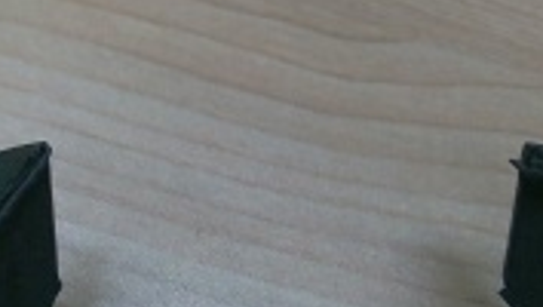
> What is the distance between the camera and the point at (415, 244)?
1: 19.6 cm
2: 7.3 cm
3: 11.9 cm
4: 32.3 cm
3: 11.9 cm
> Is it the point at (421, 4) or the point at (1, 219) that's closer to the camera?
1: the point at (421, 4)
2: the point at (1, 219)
2: the point at (1, 219)
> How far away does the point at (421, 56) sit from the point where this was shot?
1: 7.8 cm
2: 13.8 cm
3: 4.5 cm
2: 13.8 cm
